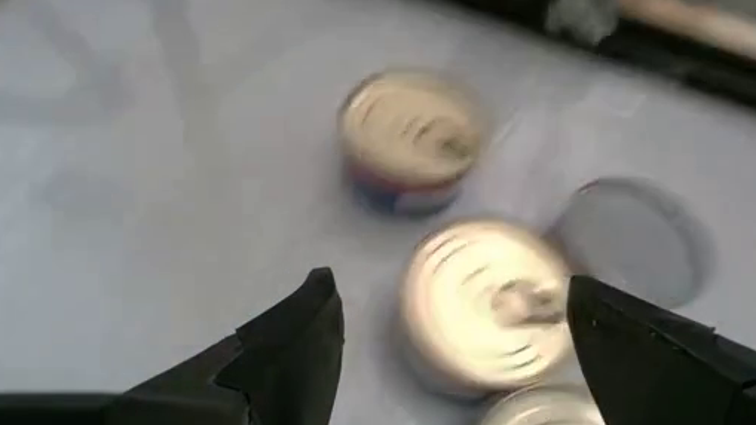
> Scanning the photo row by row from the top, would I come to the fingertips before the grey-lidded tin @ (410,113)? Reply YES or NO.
NO
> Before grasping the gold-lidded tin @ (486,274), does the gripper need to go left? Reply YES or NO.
NO
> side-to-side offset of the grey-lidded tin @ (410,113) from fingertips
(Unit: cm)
1.3 centimeters left
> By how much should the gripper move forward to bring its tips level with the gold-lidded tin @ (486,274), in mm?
108 millimeters
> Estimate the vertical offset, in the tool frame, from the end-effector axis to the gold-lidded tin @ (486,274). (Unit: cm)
5.3 centimeters down
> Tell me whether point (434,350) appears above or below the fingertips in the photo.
below
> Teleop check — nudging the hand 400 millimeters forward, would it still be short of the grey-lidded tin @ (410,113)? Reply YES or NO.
NO
